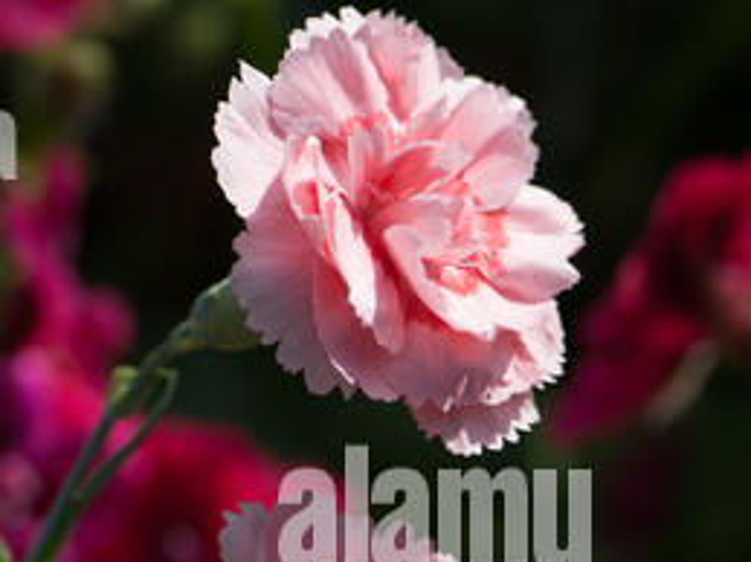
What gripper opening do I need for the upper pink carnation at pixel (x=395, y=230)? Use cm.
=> around 5.0 cm
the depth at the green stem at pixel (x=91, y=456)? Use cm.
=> around 37.0 cm
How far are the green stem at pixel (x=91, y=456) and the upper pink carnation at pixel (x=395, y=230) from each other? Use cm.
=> around 4.9 cm
